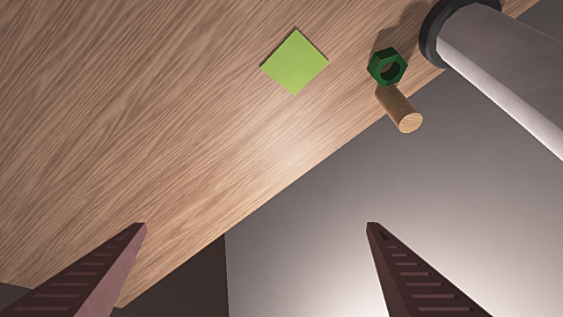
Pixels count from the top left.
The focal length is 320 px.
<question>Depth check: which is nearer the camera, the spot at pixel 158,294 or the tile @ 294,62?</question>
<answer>the tile @ 294,62</answer>
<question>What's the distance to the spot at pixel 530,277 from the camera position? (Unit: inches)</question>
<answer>20.2in</answer>
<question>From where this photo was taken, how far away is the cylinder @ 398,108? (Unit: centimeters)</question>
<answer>37.8cm</answer>
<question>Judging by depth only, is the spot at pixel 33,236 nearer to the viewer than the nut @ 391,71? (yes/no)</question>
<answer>no</answer>
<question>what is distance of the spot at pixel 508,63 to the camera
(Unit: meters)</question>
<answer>0.277m</answer>
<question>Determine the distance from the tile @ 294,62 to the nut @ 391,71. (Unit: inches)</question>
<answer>4.9in</answer>
